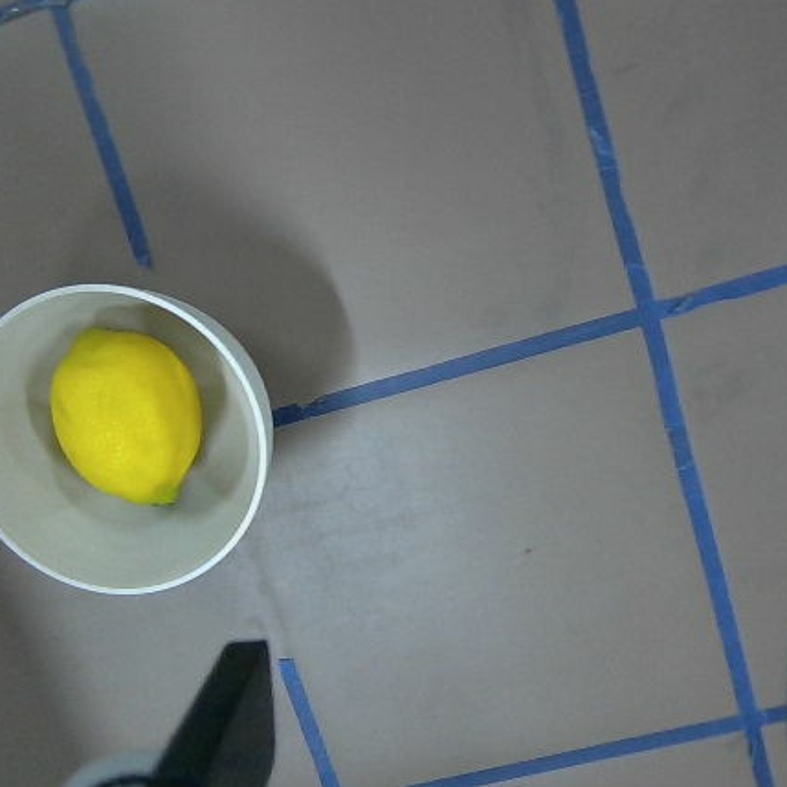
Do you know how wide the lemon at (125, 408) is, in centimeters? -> Roughly 7.2 centimeters.
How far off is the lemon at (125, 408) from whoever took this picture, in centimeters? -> Looks like 40.3 centimeters.
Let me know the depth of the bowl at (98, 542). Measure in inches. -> Around 17.1 inches.
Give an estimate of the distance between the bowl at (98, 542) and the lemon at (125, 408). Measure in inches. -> Estimated: 3.2 inches.
